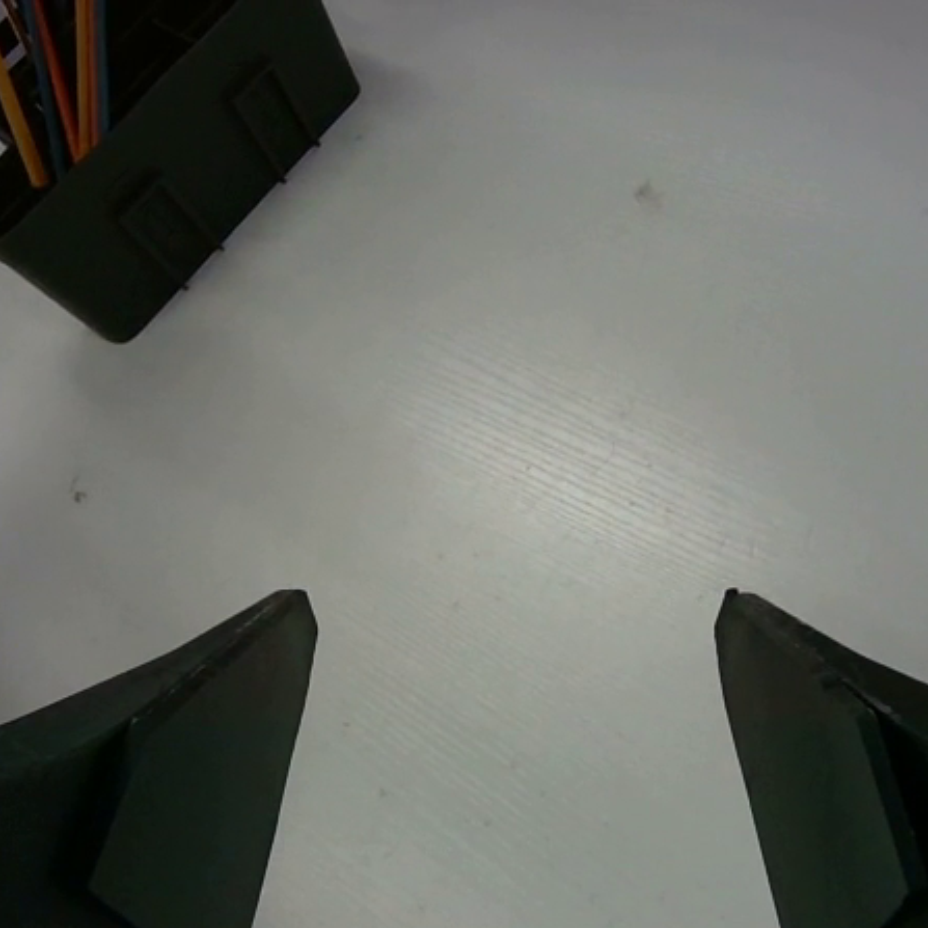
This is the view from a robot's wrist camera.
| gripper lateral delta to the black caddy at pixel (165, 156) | 0.189 m left |
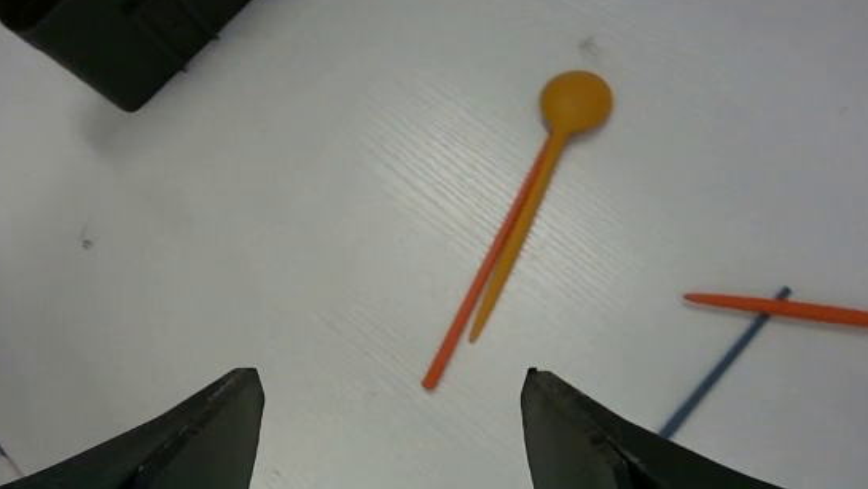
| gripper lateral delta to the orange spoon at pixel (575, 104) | 0.108 m right |
